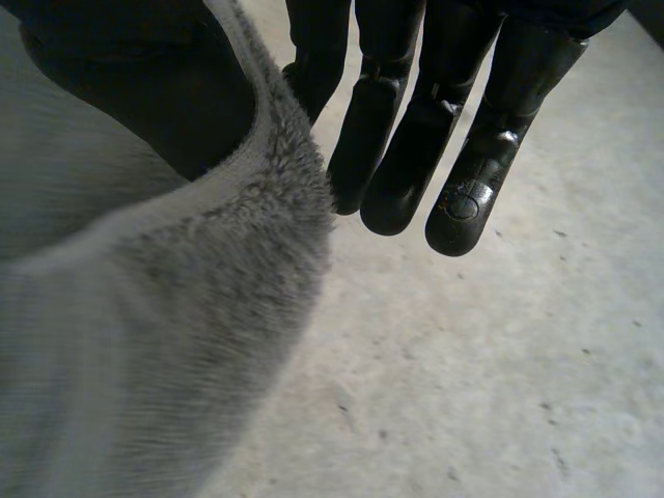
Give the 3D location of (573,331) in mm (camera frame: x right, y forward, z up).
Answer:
(402, 666, -141)

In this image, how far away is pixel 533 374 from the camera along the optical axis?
0.617m

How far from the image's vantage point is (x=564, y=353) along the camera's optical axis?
0.645 metres

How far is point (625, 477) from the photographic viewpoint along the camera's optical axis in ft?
1.907

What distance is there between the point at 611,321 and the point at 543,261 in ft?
0.485

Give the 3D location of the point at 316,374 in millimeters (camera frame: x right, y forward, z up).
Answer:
(-15, 547, -172)

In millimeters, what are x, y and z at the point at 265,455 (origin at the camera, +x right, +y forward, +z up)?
(-77, 494, -256)

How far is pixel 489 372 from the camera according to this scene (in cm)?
60.2

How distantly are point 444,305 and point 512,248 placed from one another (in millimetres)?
182

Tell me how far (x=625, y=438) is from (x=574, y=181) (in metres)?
0.473

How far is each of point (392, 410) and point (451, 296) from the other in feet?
0.660

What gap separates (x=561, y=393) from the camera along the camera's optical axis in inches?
24.17

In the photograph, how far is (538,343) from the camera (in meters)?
0.641

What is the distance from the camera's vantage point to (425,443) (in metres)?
0.542

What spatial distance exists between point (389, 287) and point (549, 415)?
29.8 centimetres

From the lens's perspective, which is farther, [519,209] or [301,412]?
[519,209]

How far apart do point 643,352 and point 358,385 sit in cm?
50.4

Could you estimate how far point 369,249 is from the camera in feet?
2.106

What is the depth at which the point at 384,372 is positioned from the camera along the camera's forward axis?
1.860ft

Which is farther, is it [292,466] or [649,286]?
[649,286]
